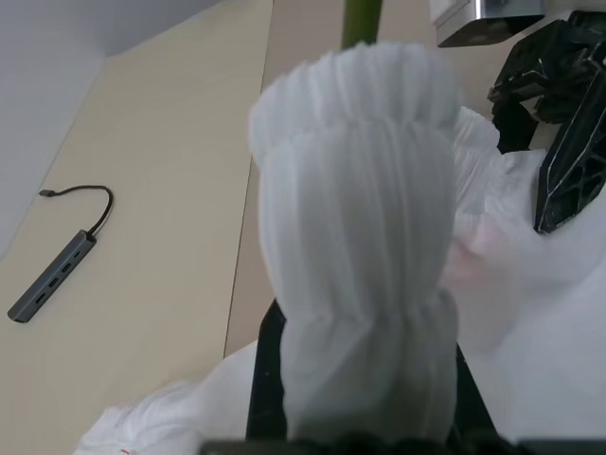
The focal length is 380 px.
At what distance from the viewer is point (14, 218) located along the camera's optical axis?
1.797 ft

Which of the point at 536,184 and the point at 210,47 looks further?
the point at 210,47

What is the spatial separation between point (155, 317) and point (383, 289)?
0.32 meters

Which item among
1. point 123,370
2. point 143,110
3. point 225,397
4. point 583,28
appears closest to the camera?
point 583,28

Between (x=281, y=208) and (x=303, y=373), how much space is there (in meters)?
0.03

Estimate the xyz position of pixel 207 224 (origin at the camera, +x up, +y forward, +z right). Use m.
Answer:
(0.004, 0.369, -0.095)

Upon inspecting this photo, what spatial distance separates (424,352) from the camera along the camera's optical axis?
6.1cm

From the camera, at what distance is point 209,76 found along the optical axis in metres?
0.54

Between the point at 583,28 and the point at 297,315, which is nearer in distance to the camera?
the point at 297,315

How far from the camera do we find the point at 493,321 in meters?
0.17

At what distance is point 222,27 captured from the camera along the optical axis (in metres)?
0.61

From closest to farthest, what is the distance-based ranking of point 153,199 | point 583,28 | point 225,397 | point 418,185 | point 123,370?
point 418,185 < point 583,28 < point 225,397 < point 123,370 < point 153,199

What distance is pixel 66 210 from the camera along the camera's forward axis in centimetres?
52.3

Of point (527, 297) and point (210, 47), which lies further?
point (210, 47)

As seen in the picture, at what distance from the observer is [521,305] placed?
0.567ft

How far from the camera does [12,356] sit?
0.41 metres

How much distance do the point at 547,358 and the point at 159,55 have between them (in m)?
0.73

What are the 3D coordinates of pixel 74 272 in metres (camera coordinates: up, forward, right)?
(-0.052, 0.435, -0.271)

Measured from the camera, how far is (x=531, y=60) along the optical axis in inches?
6.43

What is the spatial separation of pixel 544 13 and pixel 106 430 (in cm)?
32.9

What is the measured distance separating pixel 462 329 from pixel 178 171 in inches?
14.49

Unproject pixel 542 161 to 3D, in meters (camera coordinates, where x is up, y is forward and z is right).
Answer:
(0.031, 0.168, 0.109)

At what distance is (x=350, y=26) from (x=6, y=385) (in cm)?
49.8
